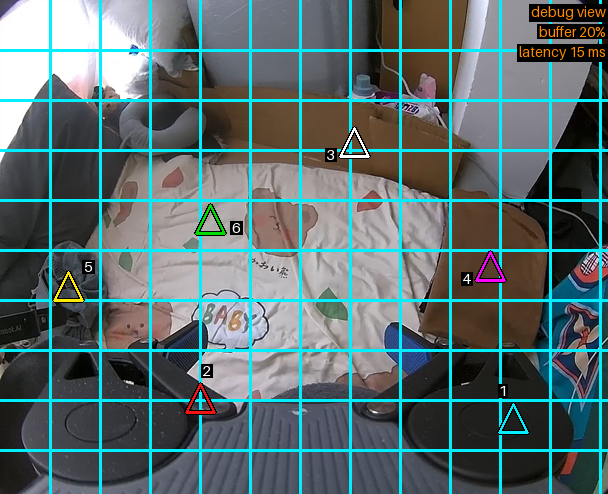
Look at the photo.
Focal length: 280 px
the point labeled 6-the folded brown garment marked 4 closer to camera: The folded brown garment marked 4.
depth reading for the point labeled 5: 56.5 centimeters.
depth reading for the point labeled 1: 4.3 centimeters.
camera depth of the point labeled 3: 71.0 centimeters.
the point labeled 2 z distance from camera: 6.1 centimeters.
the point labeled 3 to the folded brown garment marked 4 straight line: 46.8 centimeters.
